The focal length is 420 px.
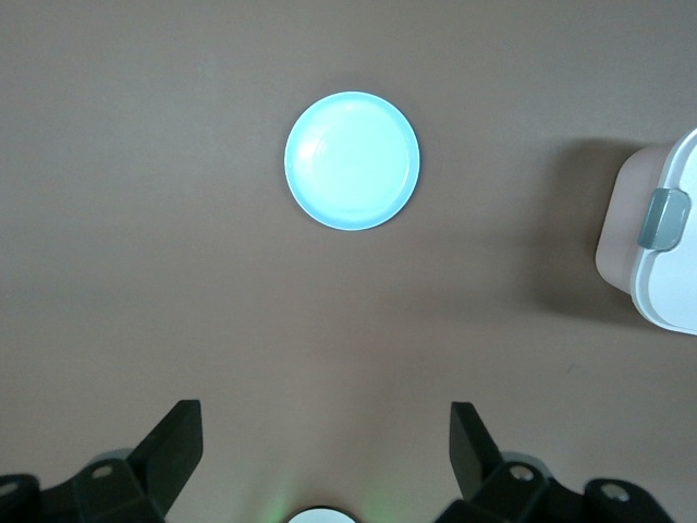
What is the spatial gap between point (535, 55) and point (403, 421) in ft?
1.855

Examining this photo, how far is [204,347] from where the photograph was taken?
66.1cm

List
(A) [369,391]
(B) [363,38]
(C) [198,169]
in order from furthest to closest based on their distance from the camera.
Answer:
1. (A) [369,391]
2. (C) [198,169]
3. (B) [363,38]

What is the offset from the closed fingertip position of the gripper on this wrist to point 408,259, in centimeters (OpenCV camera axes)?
(9.4, -7.2, 45.7)

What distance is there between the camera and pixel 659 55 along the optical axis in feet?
1.813

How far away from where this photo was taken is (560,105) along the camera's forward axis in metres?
0.570

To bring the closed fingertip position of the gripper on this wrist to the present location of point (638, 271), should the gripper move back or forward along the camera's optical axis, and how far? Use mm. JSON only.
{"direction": "forward", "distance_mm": 300}

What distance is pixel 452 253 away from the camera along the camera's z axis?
2.023 ft

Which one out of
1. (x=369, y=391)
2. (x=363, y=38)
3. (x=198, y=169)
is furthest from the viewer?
(x=369, y=391)

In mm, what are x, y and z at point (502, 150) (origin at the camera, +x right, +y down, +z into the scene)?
(209, -160, 585)

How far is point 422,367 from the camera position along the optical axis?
2.146 ft

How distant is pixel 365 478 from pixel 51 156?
0.695m

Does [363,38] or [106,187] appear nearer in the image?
[363,38]

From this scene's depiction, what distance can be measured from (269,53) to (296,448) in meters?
0.600

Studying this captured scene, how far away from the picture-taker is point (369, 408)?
2.202 ft

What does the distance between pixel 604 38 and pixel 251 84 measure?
476mm

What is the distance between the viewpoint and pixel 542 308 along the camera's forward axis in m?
0.628

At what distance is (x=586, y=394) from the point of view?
653 millimetres

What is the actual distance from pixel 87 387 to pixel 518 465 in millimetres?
758

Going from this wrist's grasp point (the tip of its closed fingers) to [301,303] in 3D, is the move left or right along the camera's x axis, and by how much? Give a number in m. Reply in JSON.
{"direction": "left", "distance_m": 0.067}

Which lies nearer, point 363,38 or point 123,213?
point 363,38

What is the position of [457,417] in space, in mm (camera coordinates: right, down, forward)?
(35, 50, 140)

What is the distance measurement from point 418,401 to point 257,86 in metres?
0.525

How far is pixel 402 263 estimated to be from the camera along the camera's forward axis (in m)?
0.622

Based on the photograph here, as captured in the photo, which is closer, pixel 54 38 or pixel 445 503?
pixel 54 38

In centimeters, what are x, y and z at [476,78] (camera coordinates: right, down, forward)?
(16.8, -25.3, 56.7)

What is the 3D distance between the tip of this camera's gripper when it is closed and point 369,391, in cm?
52.1
